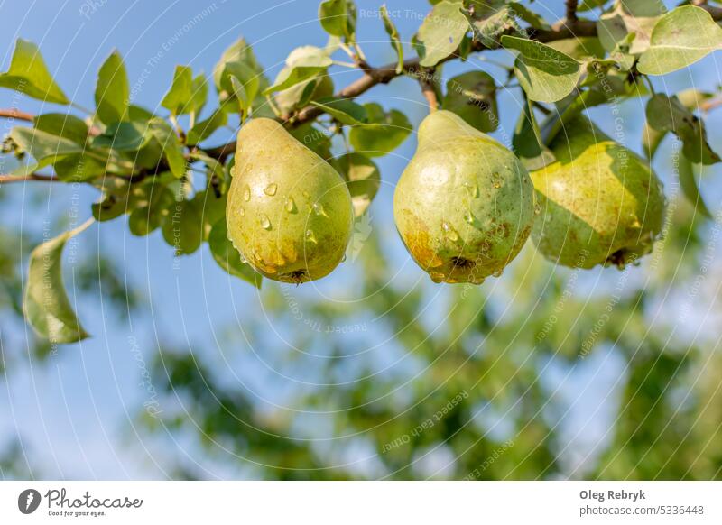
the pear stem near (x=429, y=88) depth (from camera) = 567 millimetres
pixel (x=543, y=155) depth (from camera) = 576 millimetres
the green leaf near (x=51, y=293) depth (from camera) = 611 millimetres
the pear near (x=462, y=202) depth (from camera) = 480 millimetres
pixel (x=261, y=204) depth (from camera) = 496 millimetres
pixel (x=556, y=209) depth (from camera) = 564 millimetres
